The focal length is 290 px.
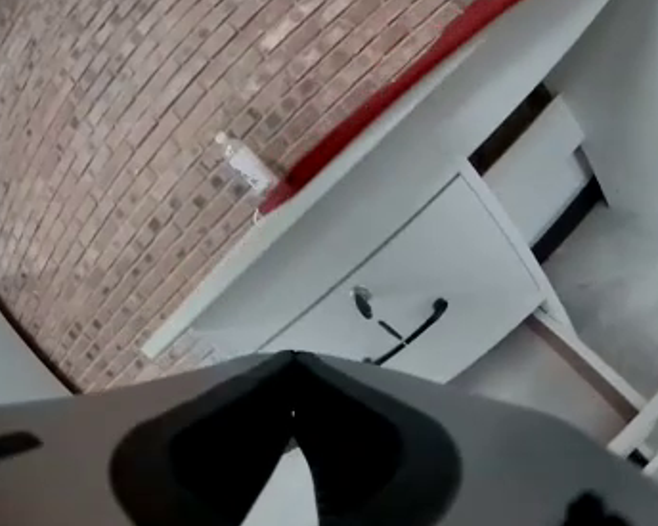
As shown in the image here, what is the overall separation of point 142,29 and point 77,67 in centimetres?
28.7

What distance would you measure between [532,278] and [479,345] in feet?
0.314

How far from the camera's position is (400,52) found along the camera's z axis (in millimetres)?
678

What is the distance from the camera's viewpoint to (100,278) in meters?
0.893

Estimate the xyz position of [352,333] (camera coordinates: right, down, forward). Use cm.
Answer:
(2.6, 7.5, 30.9)

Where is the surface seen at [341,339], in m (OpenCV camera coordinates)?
(0.014, 0.082, 0.311)

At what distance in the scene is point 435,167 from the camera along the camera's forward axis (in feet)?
0.818

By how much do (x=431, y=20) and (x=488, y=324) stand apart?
0.838 metres

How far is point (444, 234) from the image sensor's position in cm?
27.3

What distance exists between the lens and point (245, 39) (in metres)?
0.643

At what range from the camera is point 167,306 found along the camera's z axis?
3.074 feet

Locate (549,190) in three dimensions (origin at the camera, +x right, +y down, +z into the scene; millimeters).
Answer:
(700, -201, 785)

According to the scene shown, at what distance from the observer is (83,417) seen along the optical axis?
0.050 meters

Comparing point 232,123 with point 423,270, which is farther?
point 232,123

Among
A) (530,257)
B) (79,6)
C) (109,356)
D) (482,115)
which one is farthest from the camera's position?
(109,356)

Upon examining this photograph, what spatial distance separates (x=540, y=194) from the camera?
788mm

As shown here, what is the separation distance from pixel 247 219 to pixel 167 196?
0.273 meters

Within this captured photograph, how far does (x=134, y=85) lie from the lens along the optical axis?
663 mm

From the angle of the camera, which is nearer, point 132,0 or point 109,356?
point 132,0

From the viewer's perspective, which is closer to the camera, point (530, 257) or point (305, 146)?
point (530, 257)

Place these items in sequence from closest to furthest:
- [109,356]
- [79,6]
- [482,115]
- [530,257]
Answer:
[482,115] → [530,257] → [79,6] → [109,356]

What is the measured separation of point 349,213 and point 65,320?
1.372 meters

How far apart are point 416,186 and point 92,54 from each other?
1.102 metres
